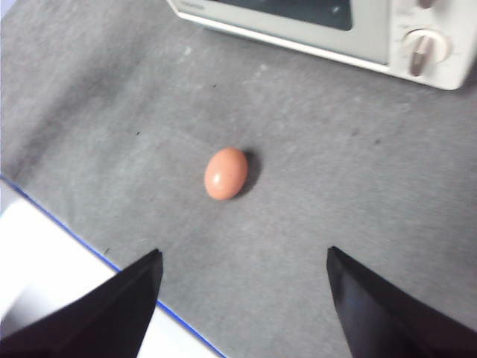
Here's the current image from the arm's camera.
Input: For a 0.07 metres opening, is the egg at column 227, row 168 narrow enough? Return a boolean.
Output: True
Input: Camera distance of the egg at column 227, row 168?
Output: 34.5 centimetres.
